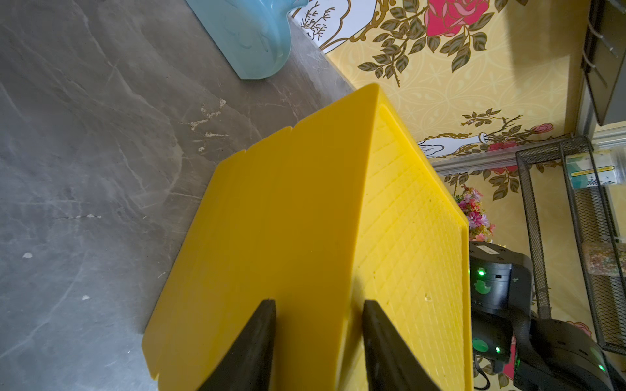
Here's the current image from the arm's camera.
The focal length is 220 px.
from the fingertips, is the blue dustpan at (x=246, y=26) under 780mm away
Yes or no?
yes

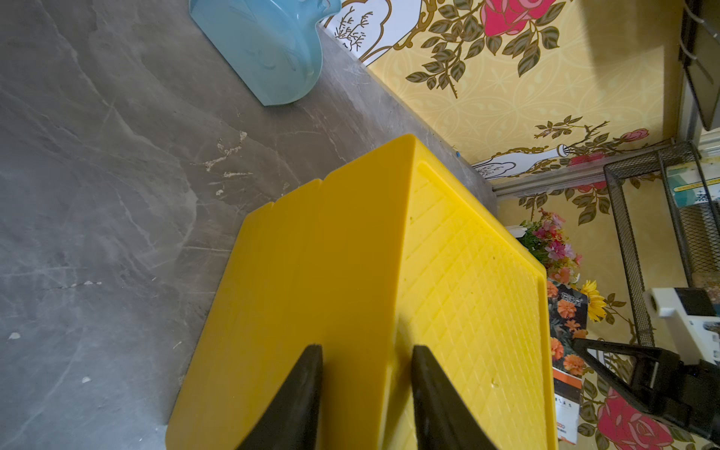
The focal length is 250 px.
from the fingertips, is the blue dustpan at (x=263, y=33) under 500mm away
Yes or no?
yes

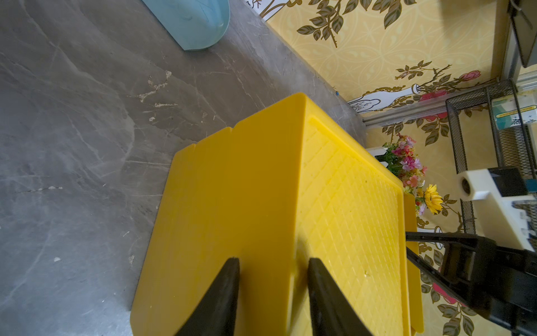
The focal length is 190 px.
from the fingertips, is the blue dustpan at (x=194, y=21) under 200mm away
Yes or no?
no

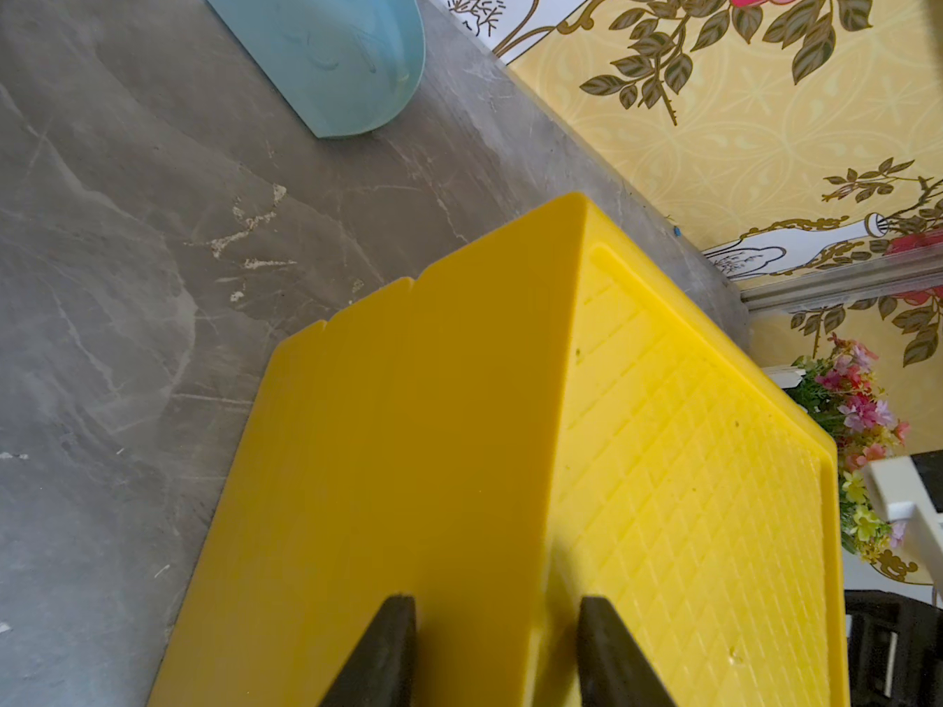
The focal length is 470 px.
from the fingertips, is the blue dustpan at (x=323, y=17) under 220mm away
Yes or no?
no

